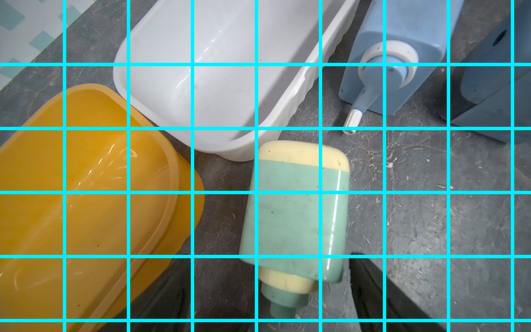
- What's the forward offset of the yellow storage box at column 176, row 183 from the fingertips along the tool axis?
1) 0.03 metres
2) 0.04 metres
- 2)
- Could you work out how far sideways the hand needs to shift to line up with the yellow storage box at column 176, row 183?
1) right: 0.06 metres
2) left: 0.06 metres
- 2)
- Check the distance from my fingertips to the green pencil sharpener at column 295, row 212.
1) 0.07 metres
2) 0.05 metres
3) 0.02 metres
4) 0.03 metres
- 4)
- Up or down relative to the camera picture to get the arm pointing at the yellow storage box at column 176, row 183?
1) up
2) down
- 1)
